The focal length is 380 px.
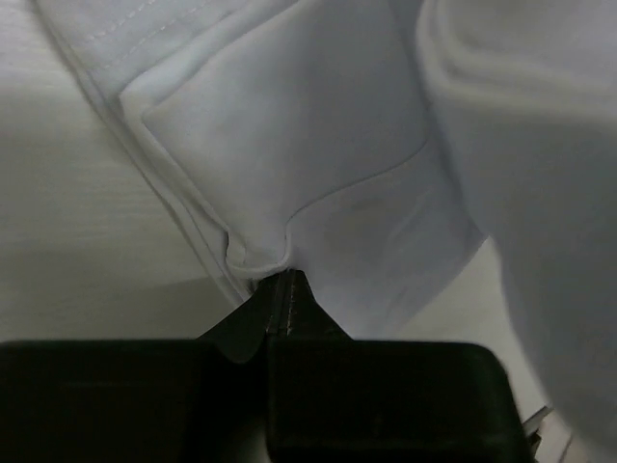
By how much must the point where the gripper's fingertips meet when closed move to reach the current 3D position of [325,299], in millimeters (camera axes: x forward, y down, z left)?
(18, 12, -16)

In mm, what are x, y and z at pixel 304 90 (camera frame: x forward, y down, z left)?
(131, -50, -1)

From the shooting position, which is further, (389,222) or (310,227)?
(389,222)

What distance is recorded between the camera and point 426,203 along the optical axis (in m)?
0.177

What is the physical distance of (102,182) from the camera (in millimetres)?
103

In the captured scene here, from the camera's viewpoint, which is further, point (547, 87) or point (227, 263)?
point (547, 87)

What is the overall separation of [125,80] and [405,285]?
0.148 meters

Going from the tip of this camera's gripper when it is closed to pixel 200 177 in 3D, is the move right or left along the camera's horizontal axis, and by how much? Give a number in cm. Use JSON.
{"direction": "left", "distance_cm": 2.6}

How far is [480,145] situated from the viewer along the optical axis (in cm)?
16.2

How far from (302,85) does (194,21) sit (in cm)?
4.0

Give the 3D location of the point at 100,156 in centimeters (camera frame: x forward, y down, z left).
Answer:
(10.1, -2.1, 5.4)

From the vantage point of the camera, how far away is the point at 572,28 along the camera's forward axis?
0.493ft

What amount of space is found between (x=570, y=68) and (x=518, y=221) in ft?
0.226

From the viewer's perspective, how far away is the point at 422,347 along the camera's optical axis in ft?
0.111

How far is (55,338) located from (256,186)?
7.7 cm

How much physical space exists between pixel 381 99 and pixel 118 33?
0.093m

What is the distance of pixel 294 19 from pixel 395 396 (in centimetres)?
11.9

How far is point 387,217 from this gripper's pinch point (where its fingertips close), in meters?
0.054

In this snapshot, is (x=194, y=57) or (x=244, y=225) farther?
(x=244, y=225)

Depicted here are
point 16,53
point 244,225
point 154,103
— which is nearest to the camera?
point 16,53

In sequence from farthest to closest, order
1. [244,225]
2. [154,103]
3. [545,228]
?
[545,228], [244,225], [154,103]

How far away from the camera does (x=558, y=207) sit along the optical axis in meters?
0.185

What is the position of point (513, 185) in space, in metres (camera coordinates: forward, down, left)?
(0.173, -0.023, -0.098)

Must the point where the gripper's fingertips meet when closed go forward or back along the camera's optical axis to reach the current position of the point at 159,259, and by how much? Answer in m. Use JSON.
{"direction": "back", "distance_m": 0.030}

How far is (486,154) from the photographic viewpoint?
0.164 meters

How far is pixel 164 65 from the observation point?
10.4 cm

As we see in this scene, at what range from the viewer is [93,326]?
115mm
